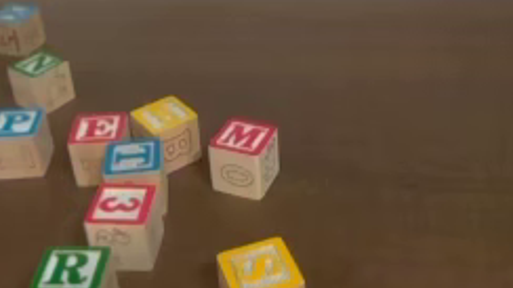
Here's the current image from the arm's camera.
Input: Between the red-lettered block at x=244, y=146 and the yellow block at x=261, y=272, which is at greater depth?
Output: The red-lettered block
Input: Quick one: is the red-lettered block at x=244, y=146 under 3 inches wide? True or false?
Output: True
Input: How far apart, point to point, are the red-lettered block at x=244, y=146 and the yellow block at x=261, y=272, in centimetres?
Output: 9.4 centimetres
